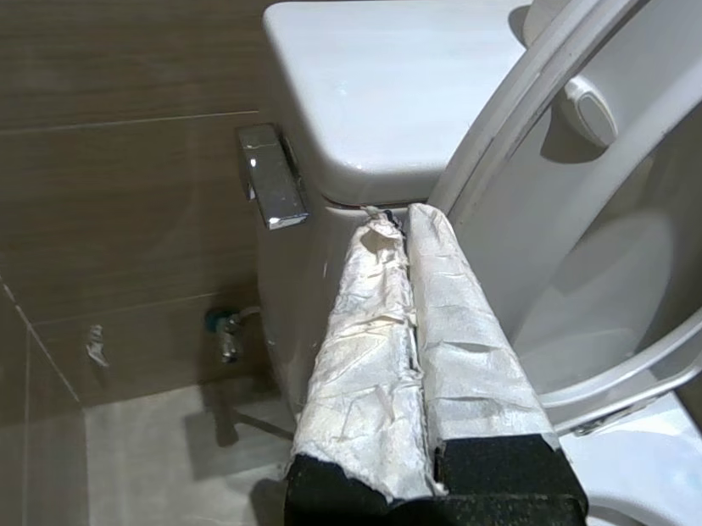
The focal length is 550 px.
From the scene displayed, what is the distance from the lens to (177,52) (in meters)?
0.516

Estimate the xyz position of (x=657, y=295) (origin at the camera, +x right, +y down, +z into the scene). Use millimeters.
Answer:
(256, 27, 459)

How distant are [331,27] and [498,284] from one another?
21.3 centimetres

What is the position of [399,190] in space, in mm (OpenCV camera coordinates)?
(27, -41, 307)

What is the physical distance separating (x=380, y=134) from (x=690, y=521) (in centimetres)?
45.6

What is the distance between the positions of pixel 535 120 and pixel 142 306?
66.9 cm

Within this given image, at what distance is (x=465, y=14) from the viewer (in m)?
0.415

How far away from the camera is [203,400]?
98.8 centimetres

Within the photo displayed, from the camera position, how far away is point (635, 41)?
22.9 cm

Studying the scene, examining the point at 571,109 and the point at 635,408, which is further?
the point at 635,408

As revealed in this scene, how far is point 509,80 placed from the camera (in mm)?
244

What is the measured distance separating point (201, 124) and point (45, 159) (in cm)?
16.1

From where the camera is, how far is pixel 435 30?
39.3 centimetres

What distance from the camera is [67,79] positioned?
505 mm

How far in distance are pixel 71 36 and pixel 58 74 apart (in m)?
0.040

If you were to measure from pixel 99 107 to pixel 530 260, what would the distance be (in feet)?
1.463

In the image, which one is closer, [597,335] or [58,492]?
[597,335]

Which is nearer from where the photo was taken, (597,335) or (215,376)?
(597,335)

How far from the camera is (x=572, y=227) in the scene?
27.7 cm

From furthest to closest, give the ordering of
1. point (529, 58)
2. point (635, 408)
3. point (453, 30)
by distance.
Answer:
point (635, 408) > point (453, 30) > point (529, 58)

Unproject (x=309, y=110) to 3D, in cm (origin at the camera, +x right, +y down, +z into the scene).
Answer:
(-2.4, -8.8, 31.6)

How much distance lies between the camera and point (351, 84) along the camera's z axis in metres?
0.333

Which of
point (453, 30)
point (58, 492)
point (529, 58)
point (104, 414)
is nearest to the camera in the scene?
point (529, 58)
